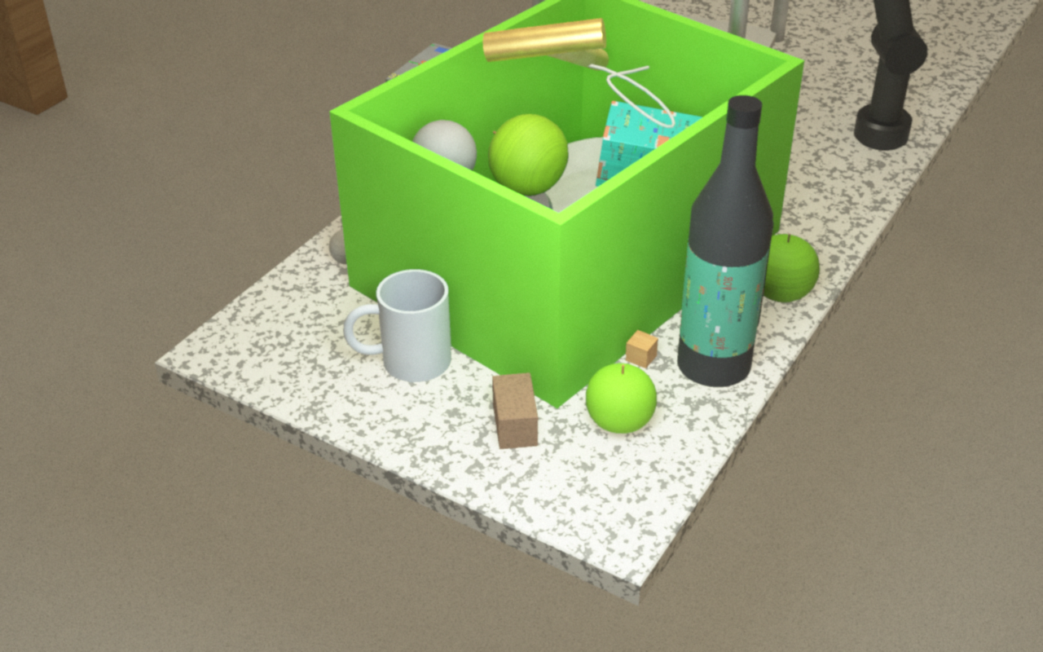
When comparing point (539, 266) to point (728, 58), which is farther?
point (728, 58)

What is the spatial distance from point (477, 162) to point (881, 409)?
1217 mm

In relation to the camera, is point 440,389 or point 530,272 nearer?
point 530,272

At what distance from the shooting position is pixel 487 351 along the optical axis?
130.0 centimetres

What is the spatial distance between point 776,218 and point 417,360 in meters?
0.47

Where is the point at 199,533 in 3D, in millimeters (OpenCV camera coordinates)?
(-544, 350, 2173)

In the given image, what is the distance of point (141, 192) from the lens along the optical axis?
297.5 centimetres

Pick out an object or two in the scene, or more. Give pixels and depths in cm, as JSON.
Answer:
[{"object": "mug", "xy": [408, 332], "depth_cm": 125.7}, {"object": "bottle", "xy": [726, 258], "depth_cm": 118.9}]

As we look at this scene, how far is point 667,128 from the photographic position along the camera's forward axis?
1381mm

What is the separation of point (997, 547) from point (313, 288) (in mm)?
1316

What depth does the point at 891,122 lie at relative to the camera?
161.9cm

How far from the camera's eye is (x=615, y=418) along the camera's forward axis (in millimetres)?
1203

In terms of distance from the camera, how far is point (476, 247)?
122.7 centimetres

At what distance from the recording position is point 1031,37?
355.3 cm

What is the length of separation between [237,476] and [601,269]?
1.25 m

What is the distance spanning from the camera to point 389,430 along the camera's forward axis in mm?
1245

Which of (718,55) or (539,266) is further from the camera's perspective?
(718,55)

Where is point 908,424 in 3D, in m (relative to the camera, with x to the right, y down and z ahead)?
(0.713, 0.181, 2.370)
